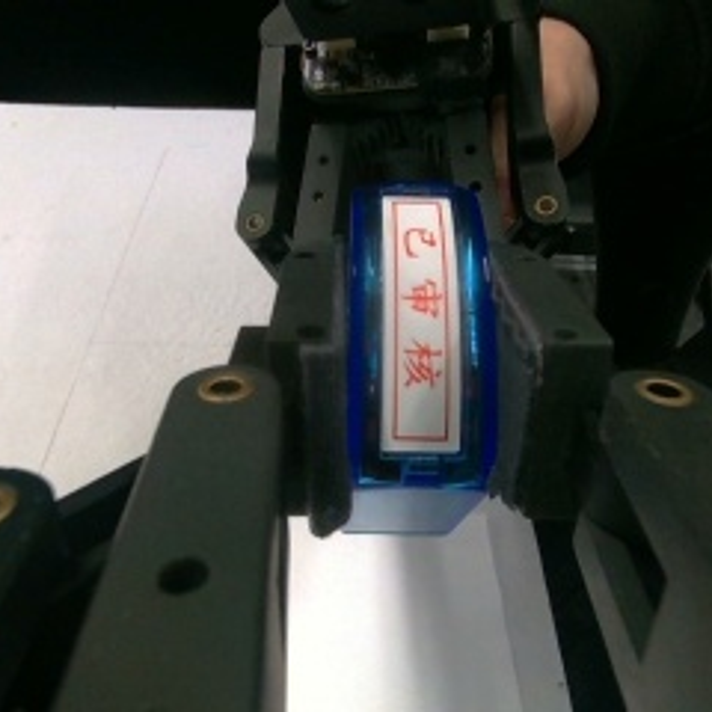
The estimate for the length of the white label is 4.6 cm.
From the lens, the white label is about 11.1 cm away.
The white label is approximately 1.3 cm in width.
